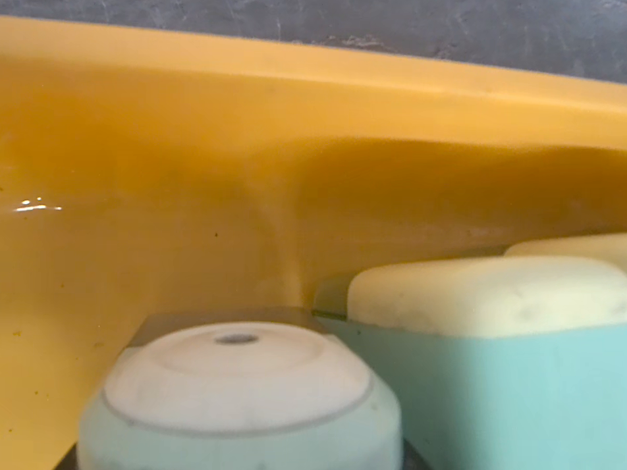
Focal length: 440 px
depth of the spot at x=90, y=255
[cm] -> Maybe 13 cm.
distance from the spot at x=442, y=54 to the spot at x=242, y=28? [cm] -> Looks like 9 cm.
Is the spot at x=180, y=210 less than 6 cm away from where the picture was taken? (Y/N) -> N.
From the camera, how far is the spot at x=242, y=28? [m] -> Roughly 0.16 m from the viewpoint.
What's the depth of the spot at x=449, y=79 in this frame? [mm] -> Depth: 108 mm.
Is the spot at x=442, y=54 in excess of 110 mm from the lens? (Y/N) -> Y.
